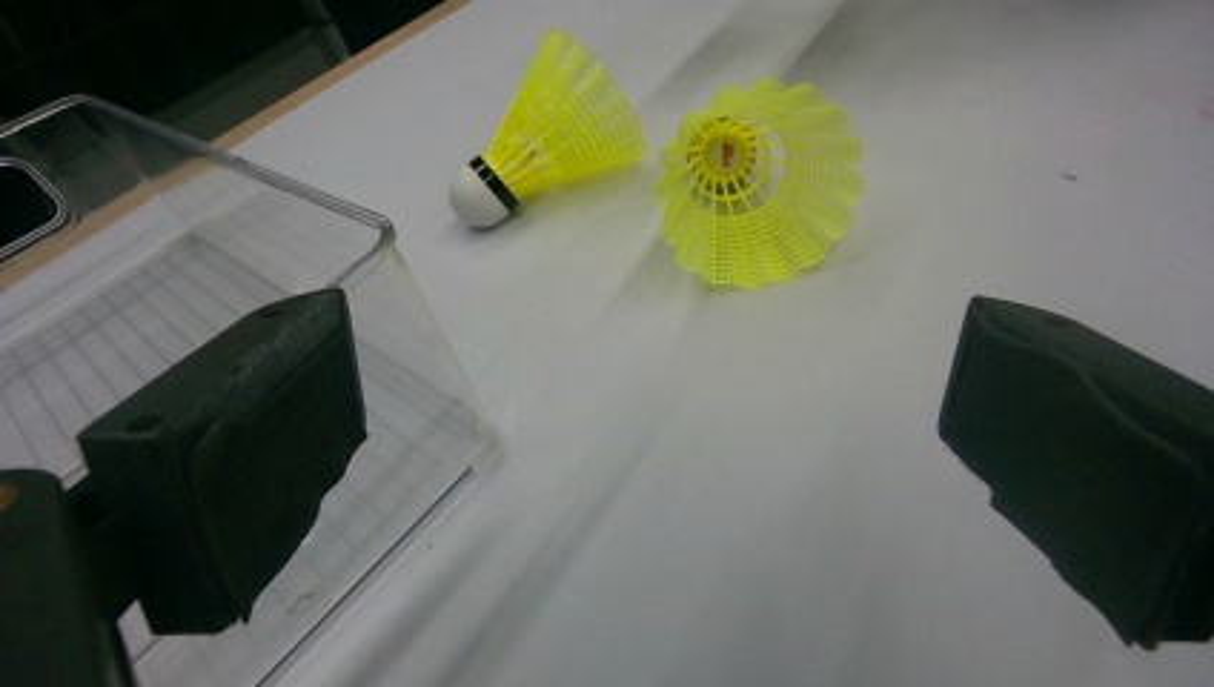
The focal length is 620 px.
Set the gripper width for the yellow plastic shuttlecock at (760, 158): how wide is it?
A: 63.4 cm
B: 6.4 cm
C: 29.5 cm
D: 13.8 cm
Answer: B
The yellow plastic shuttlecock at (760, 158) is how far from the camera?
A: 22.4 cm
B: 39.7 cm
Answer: A
